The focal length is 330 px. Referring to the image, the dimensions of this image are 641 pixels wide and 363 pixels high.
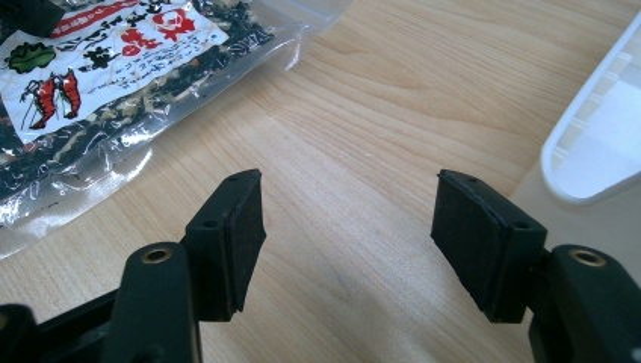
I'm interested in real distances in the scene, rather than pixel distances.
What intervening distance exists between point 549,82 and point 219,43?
0.21 meters

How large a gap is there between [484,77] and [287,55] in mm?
128

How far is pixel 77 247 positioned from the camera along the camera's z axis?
5.70 inches

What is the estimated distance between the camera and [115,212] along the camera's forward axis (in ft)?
0.51

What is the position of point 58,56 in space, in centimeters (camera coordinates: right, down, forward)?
(-14.9, -7.1, 18.6)

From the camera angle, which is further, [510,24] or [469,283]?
[510,24]

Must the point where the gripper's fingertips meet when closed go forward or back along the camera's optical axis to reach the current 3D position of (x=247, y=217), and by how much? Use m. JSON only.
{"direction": "back", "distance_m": 0.028}

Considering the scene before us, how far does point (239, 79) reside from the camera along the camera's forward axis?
20.4 centimetres

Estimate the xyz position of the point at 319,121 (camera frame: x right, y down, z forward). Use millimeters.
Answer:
(0, -34, 186)

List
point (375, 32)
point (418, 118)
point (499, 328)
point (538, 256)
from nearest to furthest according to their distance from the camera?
point (538, 256)
point (499, 328)
point (418, 118)
point (375, 32)

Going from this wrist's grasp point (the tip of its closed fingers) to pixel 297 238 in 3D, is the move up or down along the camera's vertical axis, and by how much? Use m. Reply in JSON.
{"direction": "down", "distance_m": 0.019}

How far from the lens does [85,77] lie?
0.579ft

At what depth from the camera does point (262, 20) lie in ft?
0.78

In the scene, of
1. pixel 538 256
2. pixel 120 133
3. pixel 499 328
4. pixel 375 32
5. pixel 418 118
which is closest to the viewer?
pixel 538 256

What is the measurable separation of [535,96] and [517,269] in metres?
0.17

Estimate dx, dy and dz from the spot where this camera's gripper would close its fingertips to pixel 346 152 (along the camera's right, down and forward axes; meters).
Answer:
(0.006, -0.022, 0.063)

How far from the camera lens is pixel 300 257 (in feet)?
0.47

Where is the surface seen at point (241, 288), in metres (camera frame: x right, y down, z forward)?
(-0.019, 0.026, 0.079)

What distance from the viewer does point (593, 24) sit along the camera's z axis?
0.24 m

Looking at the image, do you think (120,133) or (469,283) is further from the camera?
(120,133)

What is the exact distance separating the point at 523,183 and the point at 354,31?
0.15 m

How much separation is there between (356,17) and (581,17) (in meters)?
0.17

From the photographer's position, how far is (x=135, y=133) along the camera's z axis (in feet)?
0.54

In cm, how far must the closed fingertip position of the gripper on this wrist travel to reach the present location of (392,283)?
5.0

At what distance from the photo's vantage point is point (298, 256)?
0.14 metres

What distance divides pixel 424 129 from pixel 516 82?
0.08m

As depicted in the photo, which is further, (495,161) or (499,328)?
(495,161)
